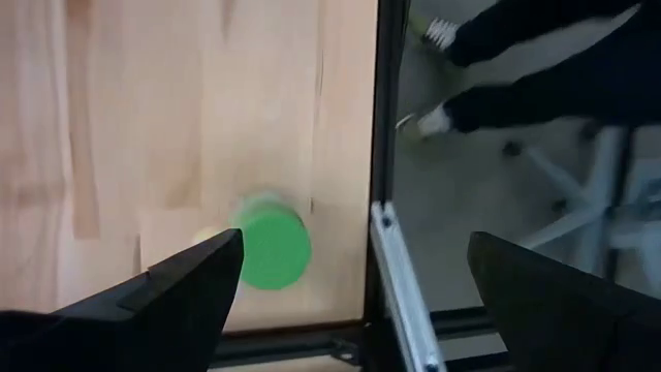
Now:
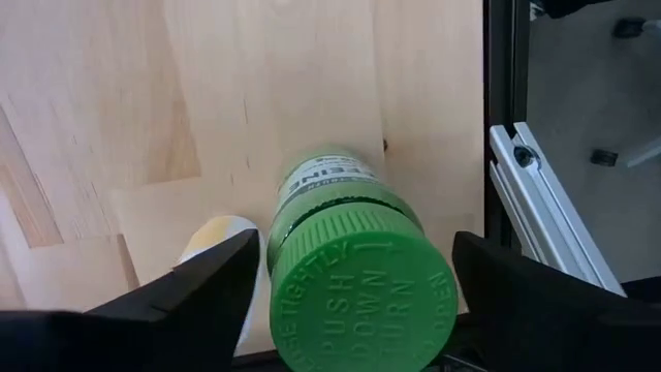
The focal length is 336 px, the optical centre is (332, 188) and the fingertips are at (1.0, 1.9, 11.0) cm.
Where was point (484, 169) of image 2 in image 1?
[367, 227]
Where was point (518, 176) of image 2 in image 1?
[383, 234]
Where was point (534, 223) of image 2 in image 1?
[388, 267]
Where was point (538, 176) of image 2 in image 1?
[392, 235]
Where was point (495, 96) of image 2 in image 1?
[377, 181]
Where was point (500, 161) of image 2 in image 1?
[374, 223]
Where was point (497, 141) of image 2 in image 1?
[374, 211]
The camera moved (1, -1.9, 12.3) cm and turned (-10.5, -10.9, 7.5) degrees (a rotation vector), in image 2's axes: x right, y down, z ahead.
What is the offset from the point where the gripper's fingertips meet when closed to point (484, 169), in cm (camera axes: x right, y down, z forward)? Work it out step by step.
In image 1: (367, 227)
Lens distortion: small
Without the rotation = (367, 227) rotated by (10.5, 10.9, -7.5) degrees = (434, 156)
Parallax in x = 434 - 484 = -50 px
Pixels from centre = 434 - 332 = 102 px
Depth = (focal length * move right - pixels from centre * move ahead) / parallax = (336 * 1 - 102 * 12.3) / (-50) = (336 - 1254.6) / (-50) = -918.6 / (-50) = 18.4 cm
Right of the camera = (x - centre x) * depth / focal length = (484 - 332) * 18.4 / 336 = 8.3 cm
Down from the camera = (y - centre y) * depth / focal length = (169 - 188) * 18.4 / 336 = -1.0 cm
From the fingertips = (right, down, depth) - fingertips = (8.3, -1.0, 18.4) - (1.0, 1.9, 11.0) = (7.3, -2.9, 7.4) cm
Would closing now pinch that exact spot? no
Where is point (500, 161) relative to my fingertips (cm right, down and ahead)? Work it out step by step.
In image 1: (374, 223)
Lens distortion: small
Without the rotation = (374, 223) rotated by (10.5, 10.9, -7.5) degrees = (442, 151)
Parallax in x = 442 - 500 = -58 px
Pixels from centre = 442 - 332 = 110 px
Depth = (focal length * move right - pixels from centre * move ahead) / parallax = (336 * 1 - 110 * 12.3) / (-58) = (336 - 1353) / (-58) = -1017 / (-58) = 17.5 cm
Right of the camera = (x - centre x) * depth / focal length = (500 - 332) * 17.5 / 336 = 8.8 cm
Down from the camera = (y - centre y) * depth / focal length = (161 - 188) * 17.5 / 336 = -1.4 cm
From the fingertips = (right, down, depth) - fingertips = (8.8, -1.4, 17.5) - (1.0, 1.9, 11.0) = (7.8, -3.3, 6.5) cm
Would closing now pinch that exact spot? no
